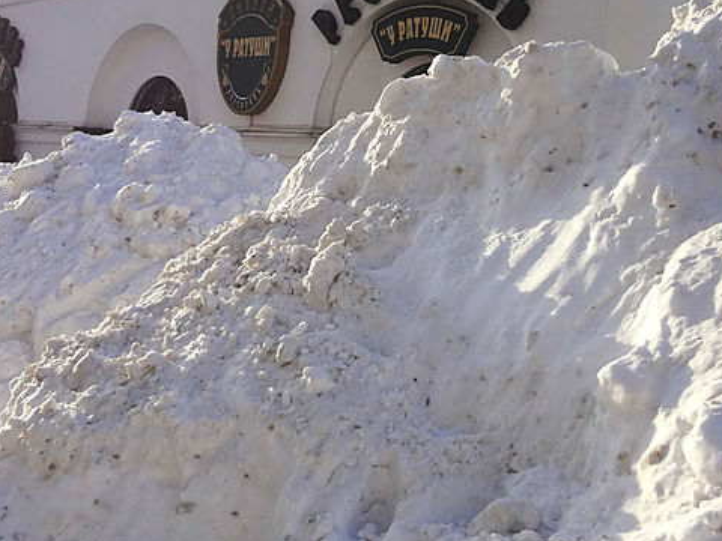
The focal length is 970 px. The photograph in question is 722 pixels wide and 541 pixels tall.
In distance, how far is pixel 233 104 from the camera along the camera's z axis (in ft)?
35.3

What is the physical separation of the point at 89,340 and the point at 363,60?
6.40m

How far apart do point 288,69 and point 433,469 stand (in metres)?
7.90

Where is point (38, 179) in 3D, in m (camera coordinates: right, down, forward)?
(-2.15, -0.60, 6.30)

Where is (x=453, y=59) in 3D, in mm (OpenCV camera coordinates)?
(398, -912, 4127)

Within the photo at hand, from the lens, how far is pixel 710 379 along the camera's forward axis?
2.56 metres

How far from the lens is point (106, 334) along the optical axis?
3912 mm

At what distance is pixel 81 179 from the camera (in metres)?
6.11

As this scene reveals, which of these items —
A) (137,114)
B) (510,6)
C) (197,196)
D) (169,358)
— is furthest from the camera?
(510,6)

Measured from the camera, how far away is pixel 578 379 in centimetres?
292

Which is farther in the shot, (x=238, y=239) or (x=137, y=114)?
(x=137, y=114)

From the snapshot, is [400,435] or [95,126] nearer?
[400,435]

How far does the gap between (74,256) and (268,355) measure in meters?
2.46

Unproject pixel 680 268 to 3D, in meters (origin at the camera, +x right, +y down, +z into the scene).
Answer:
(0.94, -0.01, 2.92)

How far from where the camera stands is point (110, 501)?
3362 millimetres

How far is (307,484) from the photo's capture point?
10.1ft

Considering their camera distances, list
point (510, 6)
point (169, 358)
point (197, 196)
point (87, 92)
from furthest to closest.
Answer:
point (87, 92) > point (510, 6) > point (197, 196) > point (169, 358)

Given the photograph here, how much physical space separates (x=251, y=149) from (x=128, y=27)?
3.15 meters

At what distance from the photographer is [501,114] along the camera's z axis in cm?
377

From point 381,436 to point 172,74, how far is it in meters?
9.90

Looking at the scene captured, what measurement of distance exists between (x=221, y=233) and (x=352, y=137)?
74 centimetres

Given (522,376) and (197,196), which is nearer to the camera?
(522,376)

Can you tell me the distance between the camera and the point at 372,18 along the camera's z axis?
9464mm
